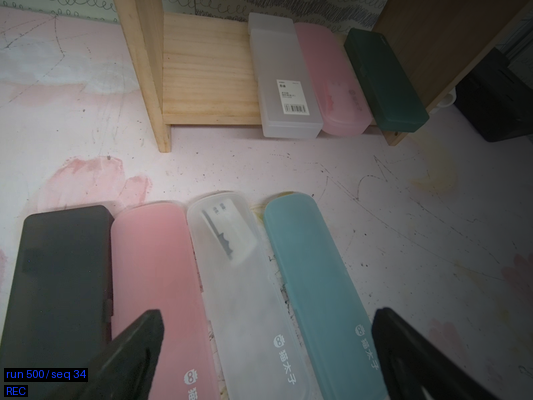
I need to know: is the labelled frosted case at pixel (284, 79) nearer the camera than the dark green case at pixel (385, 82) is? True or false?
True
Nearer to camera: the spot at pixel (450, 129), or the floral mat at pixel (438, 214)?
The closer one is the floral mat at pixel (438, 214).
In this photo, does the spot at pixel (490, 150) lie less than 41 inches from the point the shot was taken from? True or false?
True
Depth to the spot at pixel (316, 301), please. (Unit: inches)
Depth: 9.9 inches.
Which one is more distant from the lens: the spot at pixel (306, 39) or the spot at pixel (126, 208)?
The spot at pixel (306, 39) sits farther back.
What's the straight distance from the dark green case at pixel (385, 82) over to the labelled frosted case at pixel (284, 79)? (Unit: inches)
6.4 inches
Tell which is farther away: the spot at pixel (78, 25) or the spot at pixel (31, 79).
The spot at pixel (78, 25), I'd say.
